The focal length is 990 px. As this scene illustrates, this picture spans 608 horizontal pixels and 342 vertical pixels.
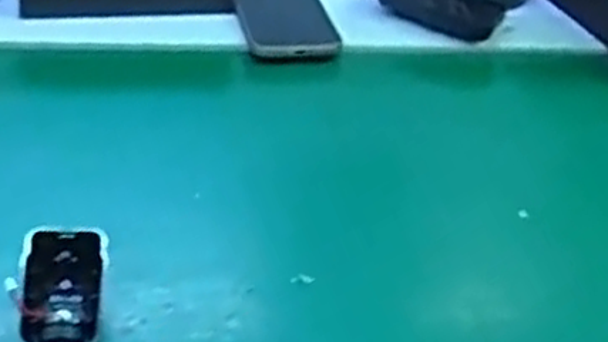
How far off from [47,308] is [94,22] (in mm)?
335

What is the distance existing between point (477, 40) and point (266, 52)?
0.604 ft

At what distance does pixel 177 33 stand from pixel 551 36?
1.063 ft

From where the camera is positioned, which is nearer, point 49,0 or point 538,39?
point 49,0

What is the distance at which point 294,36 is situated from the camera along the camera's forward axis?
0.821 m

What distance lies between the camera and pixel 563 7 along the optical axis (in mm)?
911

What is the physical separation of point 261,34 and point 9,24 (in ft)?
0.679

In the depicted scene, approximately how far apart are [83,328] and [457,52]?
42.4 centimetres

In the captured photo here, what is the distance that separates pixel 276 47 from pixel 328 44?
0.136 ft

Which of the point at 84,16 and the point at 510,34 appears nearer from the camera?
the point at 84,16

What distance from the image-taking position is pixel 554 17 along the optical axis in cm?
90.8

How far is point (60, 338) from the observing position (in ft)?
1.738

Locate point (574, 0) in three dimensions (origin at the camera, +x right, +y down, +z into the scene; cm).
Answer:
(24.3, -15.3, 89.2)

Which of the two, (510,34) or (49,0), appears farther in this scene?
(510,34)

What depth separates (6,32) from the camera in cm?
78.6

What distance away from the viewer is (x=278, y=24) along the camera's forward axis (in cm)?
83.1

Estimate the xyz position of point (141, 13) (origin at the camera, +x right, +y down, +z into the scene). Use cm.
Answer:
(-13.0, -12.6, 78.1)

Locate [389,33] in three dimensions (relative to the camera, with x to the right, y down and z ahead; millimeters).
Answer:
(72, -115, 827)

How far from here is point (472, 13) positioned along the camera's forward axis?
0.850 m

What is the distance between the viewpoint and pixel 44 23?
0.794 m

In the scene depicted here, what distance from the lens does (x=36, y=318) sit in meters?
0.525
